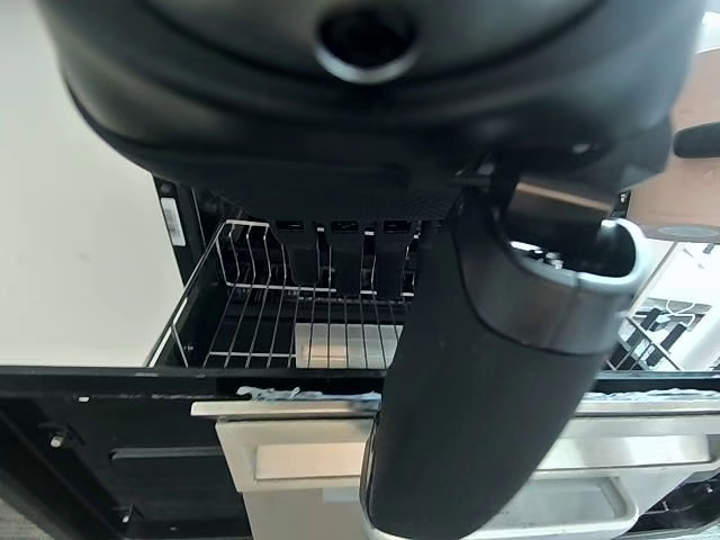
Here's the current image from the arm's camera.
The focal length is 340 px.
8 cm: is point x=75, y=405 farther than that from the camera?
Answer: Yes
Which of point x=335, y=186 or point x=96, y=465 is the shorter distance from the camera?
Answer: Point x=335, y=186
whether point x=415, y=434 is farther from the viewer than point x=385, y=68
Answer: Yes
